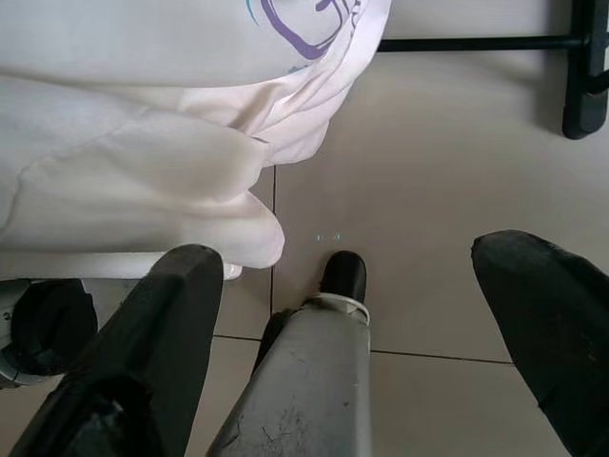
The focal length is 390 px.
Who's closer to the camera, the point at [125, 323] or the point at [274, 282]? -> the point at [125, 323]
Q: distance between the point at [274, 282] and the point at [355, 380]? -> 0.470 m
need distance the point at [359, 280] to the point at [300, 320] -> 0.354 m
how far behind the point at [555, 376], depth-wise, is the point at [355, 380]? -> 0.122 m
